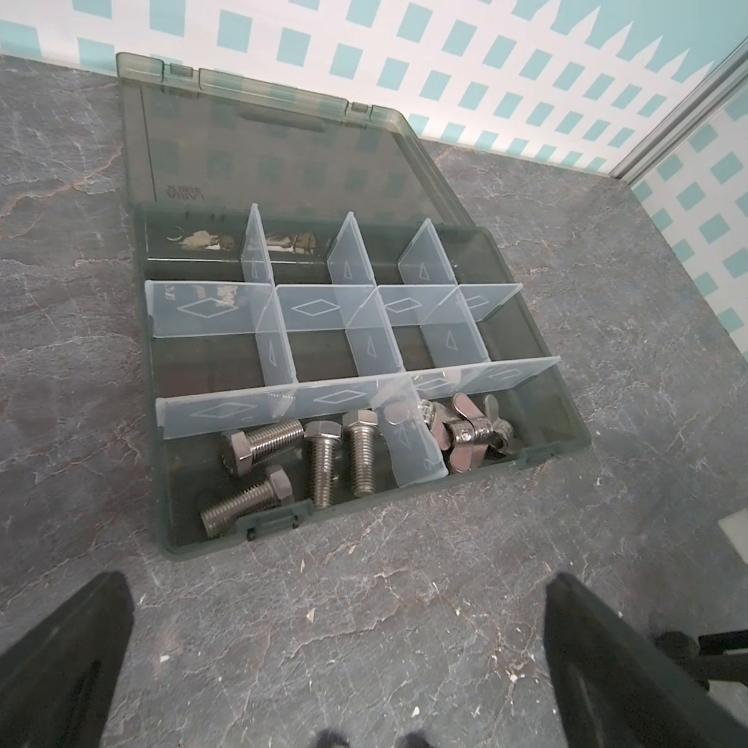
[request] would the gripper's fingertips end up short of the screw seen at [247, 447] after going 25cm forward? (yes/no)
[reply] No.
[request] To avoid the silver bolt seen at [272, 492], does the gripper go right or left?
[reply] right
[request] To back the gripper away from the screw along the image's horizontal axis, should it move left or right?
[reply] right
